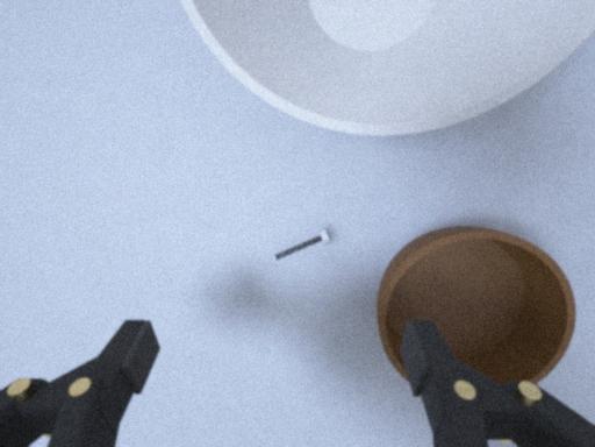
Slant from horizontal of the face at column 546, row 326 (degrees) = 84 deg
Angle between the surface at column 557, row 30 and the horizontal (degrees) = 60 deg
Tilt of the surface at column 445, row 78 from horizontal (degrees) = 57 deg
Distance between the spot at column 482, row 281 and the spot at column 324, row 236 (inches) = 2.8 inches
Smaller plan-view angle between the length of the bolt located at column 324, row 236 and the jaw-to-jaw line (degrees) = 25 deg
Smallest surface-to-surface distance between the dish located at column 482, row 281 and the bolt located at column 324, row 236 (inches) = 1.0 inches
